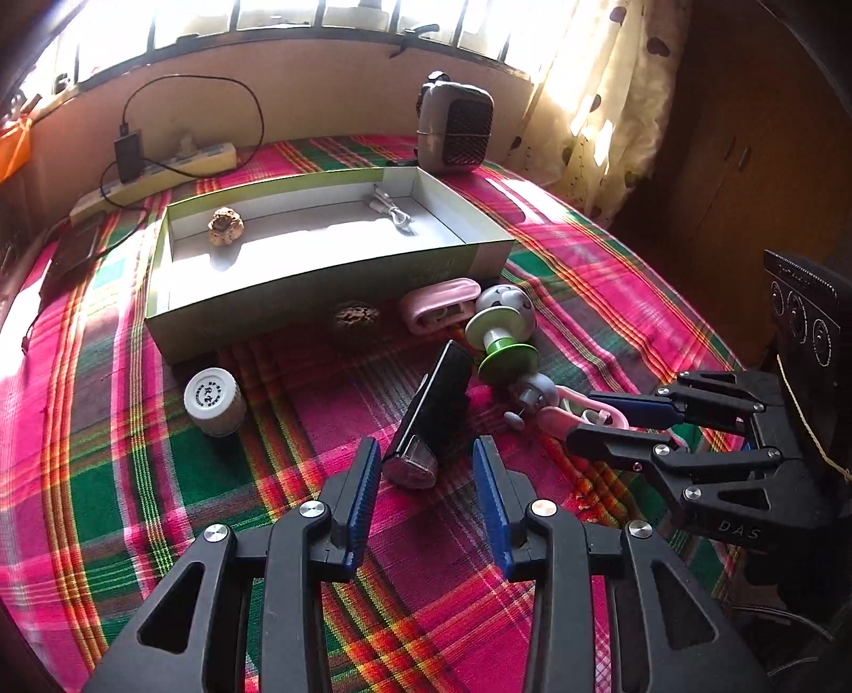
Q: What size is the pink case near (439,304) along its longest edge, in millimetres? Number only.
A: 49
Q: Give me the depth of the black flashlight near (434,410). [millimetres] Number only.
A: 133
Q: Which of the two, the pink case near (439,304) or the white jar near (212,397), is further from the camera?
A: pink case
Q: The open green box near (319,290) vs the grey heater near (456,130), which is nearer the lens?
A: open green box
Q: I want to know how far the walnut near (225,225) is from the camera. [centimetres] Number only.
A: 19.3
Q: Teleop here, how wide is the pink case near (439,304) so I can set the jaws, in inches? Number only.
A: 1.0
